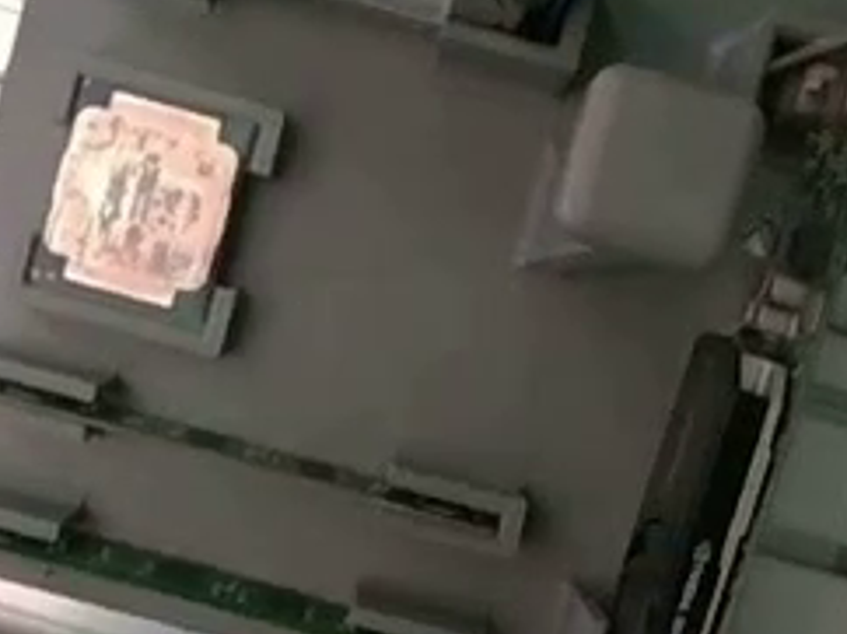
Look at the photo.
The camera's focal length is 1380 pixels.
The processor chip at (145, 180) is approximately 0.043 meters in width.
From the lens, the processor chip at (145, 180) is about 0.347 meters away.
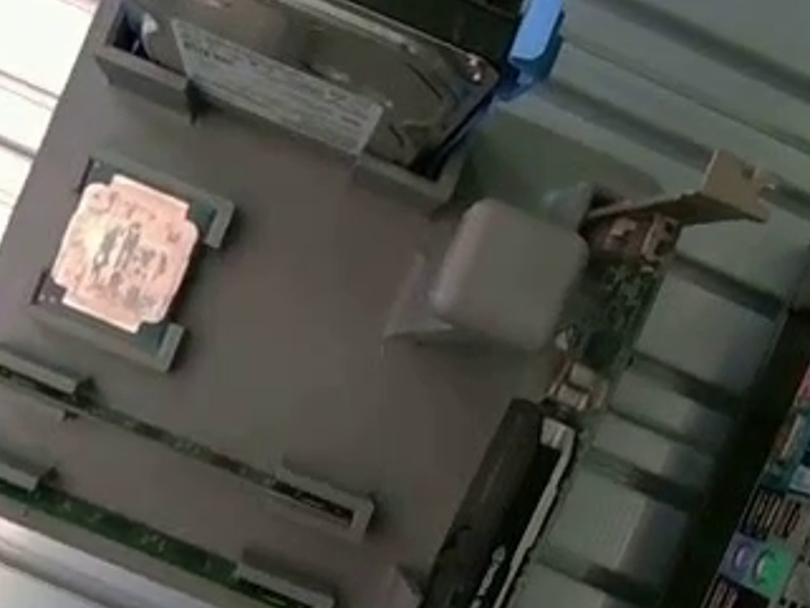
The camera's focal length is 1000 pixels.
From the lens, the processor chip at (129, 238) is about 0.347 meters away.
